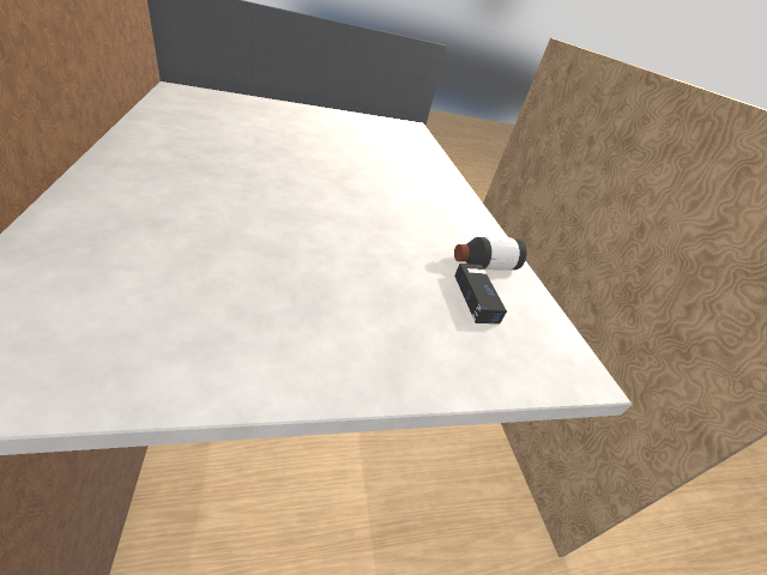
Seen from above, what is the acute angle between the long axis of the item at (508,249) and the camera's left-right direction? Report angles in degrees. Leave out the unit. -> 14
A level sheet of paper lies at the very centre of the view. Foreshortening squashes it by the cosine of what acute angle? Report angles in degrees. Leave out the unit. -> 51
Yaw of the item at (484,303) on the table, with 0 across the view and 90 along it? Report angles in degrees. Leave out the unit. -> 82
